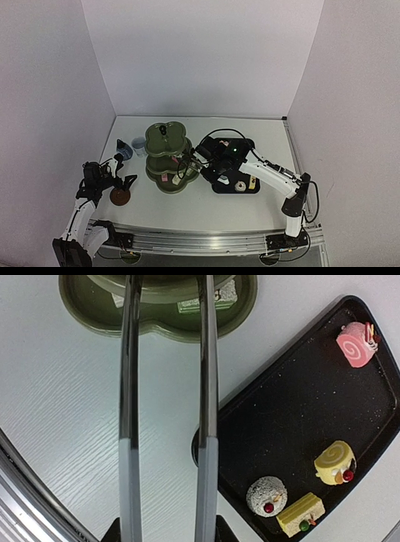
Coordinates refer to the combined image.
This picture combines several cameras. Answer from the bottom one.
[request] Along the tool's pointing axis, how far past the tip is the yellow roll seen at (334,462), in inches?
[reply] roughly 6 inches
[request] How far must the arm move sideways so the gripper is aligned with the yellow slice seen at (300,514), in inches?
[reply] right by 7 inches
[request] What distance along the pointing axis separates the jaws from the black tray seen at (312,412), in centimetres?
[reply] roughly 22 centimetres
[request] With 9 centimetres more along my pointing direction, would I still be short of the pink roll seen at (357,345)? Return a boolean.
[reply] true
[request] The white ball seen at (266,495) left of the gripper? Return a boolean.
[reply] false
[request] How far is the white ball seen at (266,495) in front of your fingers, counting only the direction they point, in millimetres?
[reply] roughly 149 millimetres
